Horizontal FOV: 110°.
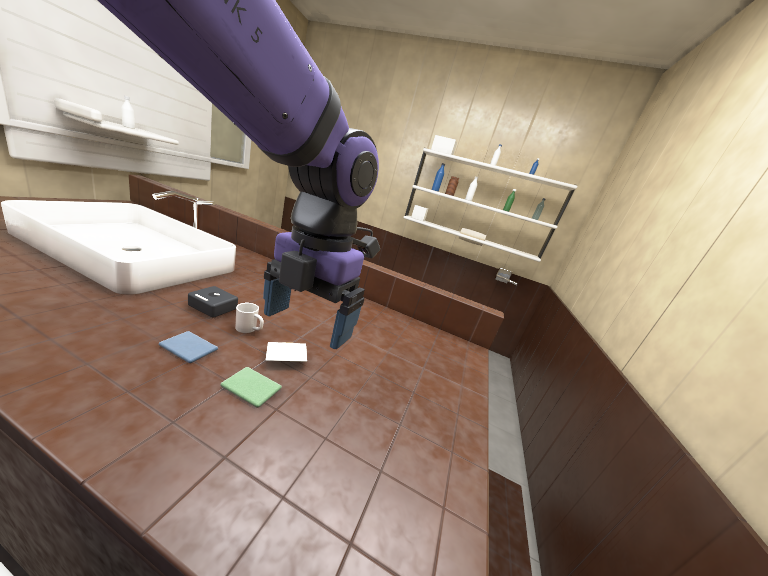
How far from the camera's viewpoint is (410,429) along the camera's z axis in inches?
29.50

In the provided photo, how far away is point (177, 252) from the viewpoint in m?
1.330

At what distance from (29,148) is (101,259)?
1425mm

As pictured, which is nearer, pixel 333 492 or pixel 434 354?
pixel 333 492

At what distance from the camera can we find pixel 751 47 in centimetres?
131.2

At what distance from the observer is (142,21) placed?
0.430 ft

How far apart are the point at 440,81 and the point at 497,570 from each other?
368.9 cm

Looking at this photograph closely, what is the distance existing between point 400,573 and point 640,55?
3.430m

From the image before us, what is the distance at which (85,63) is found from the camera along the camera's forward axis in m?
1.624

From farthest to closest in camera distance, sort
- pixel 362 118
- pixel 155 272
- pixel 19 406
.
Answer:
1. pixel 362 118
2. pixel 155 272
3. pixel 19 406

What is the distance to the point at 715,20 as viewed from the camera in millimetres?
1635

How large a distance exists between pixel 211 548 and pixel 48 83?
2.509 m

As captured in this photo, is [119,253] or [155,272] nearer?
[155,272]

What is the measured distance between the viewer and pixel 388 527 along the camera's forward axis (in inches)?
20.54

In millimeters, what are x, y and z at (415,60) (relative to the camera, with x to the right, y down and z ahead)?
(321, -2317, 2754)

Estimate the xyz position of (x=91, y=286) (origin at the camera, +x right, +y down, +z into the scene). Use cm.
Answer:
(-102.5, -0.5, 94.7)

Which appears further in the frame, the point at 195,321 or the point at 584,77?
the point at 584,77

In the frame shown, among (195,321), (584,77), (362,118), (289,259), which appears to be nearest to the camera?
(289,259)

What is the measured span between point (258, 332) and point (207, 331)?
0.504ft

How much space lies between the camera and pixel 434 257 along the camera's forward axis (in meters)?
3.188

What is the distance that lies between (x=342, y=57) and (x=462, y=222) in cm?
225.6

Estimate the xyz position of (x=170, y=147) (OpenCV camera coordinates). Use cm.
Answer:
(-172.4, -113.4, 218.3)

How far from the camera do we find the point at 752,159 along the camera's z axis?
1.066 metres
